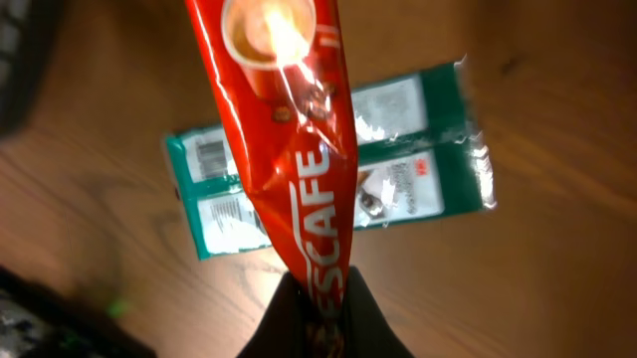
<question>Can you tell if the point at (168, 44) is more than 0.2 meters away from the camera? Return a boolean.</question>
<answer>True</answer>
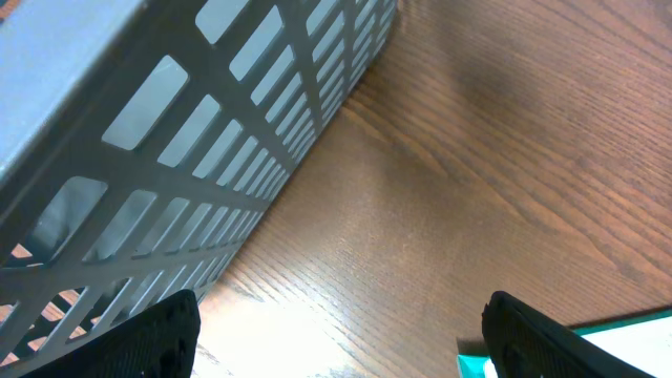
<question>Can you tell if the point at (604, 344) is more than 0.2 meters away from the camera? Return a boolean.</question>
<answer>True</answer>
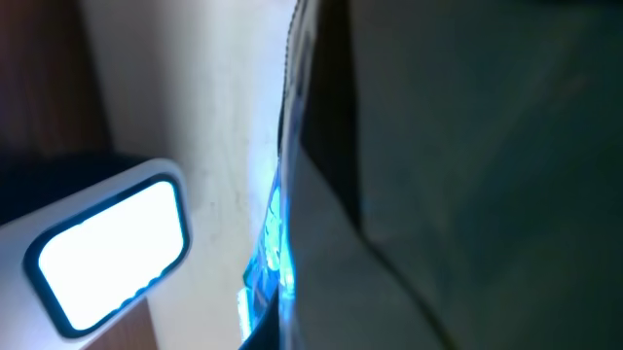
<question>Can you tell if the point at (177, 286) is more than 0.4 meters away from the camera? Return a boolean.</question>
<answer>False</answer>
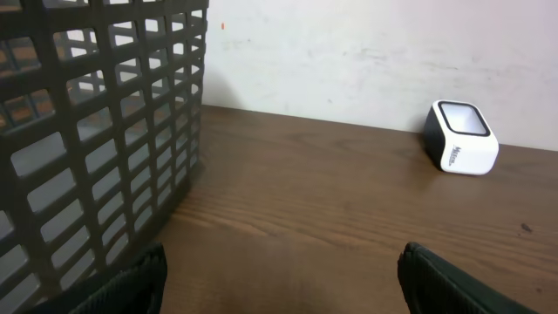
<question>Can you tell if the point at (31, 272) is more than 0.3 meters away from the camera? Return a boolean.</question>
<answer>False</answer>
